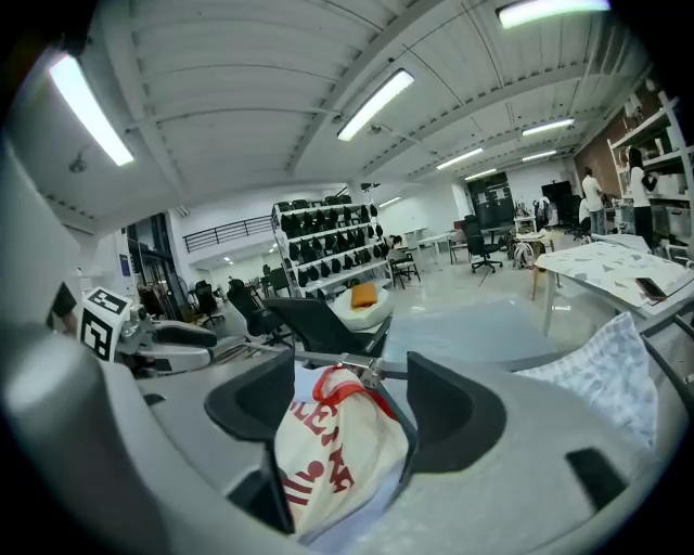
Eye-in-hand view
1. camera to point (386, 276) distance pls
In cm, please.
I'd estimate 395.3 cm.
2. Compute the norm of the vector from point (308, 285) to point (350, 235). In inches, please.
Just about 47.9 in.
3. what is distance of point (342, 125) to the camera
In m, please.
Around 1.938 m.
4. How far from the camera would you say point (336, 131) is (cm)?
207.5 cm.
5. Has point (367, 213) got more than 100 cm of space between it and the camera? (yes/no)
Yes.
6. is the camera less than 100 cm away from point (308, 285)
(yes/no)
No.
